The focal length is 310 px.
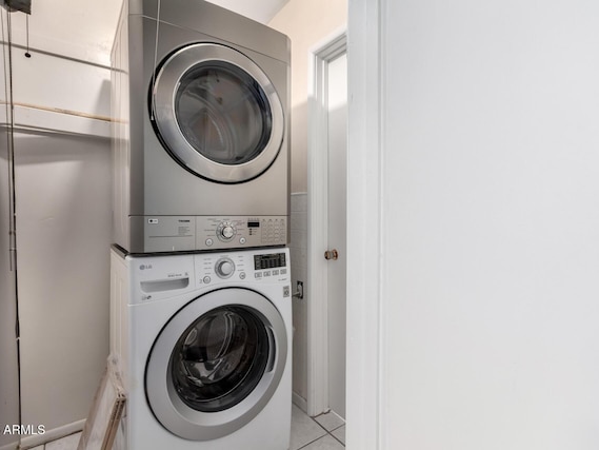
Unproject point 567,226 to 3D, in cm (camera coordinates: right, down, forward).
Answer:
(27, 0, 30)

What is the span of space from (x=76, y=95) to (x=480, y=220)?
6.26 feet

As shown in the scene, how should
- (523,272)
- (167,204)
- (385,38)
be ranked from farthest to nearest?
(167,204)
(385,38)
(523,272)

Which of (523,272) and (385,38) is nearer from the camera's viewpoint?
(523,272)

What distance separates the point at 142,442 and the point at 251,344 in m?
0.50

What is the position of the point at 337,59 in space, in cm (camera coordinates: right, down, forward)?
(21, -92, 170)

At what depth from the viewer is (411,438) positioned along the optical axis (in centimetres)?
48

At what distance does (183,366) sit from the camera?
125cm

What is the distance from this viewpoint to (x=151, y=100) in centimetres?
111

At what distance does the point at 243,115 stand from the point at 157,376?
108 cm

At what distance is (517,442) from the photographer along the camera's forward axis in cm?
34

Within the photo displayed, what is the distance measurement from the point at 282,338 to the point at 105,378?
82cm

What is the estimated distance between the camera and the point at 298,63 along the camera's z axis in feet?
5.90

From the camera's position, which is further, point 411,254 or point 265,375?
point 265,375

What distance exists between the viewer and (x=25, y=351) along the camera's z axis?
58.5 inches

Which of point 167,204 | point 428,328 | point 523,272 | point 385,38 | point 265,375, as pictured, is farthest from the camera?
point 265,375

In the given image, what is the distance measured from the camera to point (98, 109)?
1.61m

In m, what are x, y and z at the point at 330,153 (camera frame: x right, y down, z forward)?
(0.18, -0.41, 1.75)

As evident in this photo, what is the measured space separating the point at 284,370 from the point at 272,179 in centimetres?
85

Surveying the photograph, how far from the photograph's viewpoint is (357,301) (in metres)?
0.59

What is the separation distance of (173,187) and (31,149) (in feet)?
2.91

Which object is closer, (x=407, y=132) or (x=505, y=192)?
(x=505, y=192)

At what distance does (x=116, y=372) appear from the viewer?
4.33 ft
